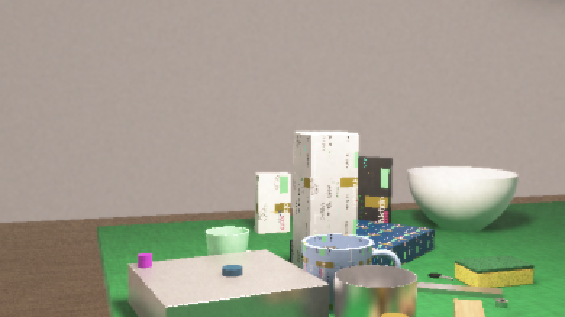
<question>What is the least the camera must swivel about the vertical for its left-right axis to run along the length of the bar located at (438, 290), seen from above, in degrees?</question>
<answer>18°</answer>
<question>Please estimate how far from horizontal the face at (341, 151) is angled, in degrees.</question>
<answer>90°</answer>
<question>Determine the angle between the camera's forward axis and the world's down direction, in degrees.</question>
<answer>85°</answer>
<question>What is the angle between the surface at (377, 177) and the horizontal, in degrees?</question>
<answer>90°</answer>
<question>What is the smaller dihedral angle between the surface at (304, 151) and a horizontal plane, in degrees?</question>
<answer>90°</answer>
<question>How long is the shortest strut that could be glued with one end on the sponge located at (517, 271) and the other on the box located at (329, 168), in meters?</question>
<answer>0.164m</answer>
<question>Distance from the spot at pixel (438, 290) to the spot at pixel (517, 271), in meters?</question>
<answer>0.139m</answer>
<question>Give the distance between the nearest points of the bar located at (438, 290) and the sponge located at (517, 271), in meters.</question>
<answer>0.008m</answer>
